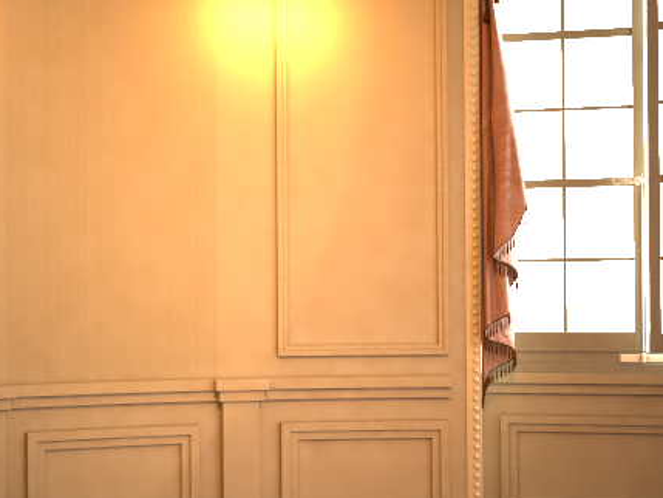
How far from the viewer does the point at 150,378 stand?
17.5 ft

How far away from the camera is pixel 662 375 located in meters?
5.63

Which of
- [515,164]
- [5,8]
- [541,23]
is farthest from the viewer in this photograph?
[541,23]

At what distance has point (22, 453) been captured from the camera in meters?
5.11

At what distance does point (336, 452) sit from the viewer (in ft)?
18.1

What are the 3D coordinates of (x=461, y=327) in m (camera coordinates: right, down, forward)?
(0.52, 0.32, 5.58)

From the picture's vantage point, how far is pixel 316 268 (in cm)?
554

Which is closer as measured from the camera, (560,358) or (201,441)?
(201,441)

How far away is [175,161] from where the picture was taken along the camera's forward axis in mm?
5403

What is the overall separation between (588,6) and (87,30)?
6.84 feet

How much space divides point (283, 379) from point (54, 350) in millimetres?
914

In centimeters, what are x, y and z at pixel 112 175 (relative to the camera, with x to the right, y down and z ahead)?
(-85, -29, 531)

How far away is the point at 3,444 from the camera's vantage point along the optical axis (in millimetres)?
5024

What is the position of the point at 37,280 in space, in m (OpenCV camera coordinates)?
(-1.12, 0.12, 5.16)

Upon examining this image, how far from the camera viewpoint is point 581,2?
5.80 m

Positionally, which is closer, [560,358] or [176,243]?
[176,243]

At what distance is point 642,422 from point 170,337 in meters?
1.96

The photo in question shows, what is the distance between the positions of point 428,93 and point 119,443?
1872mm

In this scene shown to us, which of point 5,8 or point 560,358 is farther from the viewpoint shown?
point 560,358

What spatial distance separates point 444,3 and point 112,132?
1.45 m

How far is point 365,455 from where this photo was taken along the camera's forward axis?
218 inches

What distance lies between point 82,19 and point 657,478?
9.73 feet

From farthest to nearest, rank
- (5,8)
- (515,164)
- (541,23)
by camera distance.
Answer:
(541,23)
(515,164)
(5,8)
